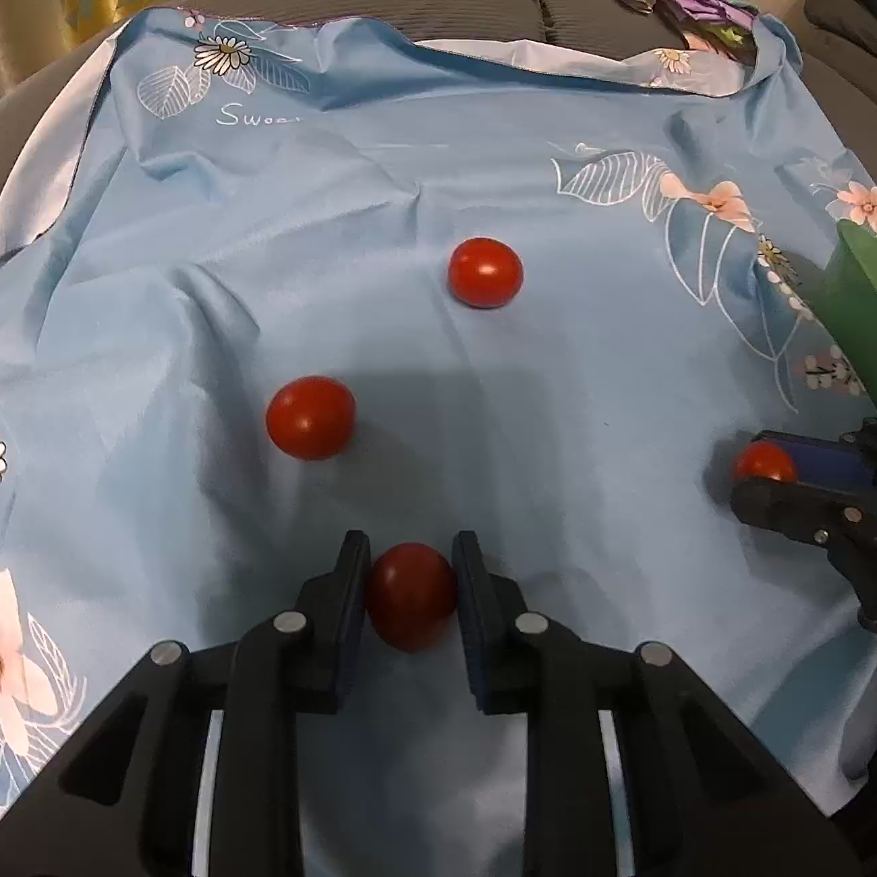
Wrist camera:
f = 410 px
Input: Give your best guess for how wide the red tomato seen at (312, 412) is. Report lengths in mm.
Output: It's about 29 millimetres across.
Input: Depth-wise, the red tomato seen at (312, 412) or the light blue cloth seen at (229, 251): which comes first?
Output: That would be the red tomato.
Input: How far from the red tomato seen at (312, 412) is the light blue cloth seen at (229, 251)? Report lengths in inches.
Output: Somewhere around 3.7 inches.
